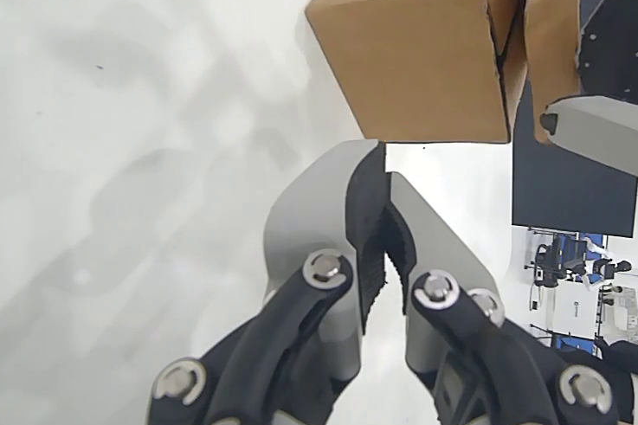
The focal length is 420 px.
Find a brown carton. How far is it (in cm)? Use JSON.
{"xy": [419, 30], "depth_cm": 17.4}
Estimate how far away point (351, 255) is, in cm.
9.5
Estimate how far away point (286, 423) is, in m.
0.065
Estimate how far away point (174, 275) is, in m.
0.136
